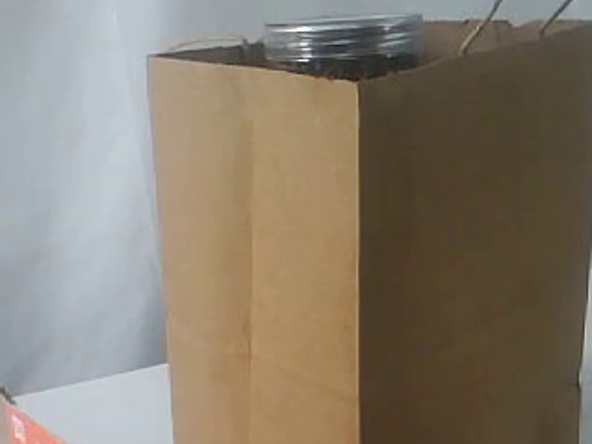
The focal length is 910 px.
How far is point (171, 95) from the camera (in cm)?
40.4
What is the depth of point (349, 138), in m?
0.340
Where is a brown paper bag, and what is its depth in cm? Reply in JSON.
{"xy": [379, 238], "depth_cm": 35.5}
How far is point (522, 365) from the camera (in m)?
0.467
